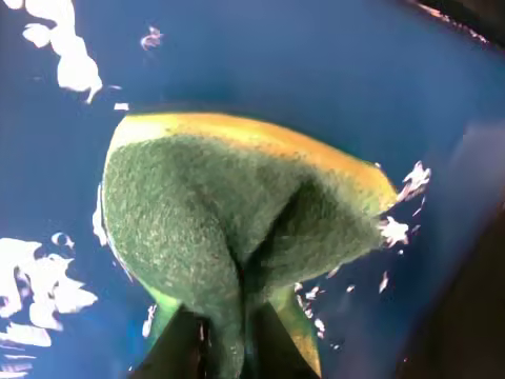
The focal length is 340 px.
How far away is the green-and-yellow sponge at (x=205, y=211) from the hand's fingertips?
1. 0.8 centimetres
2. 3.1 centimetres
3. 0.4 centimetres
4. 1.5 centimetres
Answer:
2
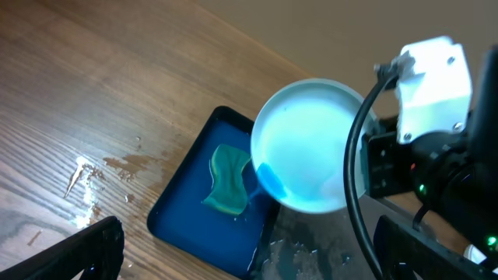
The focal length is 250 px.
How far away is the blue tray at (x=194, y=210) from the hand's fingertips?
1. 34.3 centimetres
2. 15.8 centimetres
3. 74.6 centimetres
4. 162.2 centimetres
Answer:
1
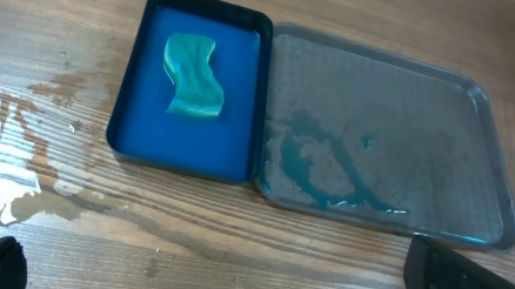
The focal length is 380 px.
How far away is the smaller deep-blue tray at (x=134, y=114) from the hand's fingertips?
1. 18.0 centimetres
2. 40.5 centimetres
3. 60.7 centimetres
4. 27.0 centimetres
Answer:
2
